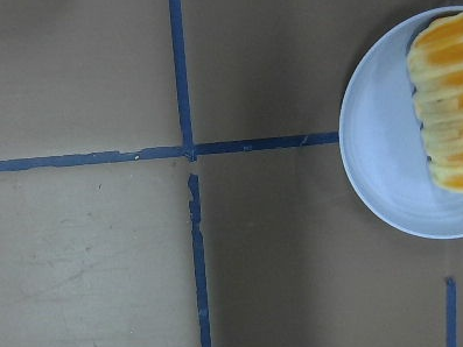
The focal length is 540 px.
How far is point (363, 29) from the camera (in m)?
0.48
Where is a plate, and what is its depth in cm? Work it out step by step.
Pixel: (385, 161)
Edges: (449, 7), (449, 238)
Apparent size = 238 - 7 = 231 px
Real size: about 20.1 cm
Distance from the camera = focal length * real size / apparent size = 540 * 20.1 / 231 = 47.0 cm
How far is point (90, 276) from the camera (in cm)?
50.5
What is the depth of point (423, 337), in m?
0.53
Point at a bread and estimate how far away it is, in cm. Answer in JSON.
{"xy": [449, 59], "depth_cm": 44.1}
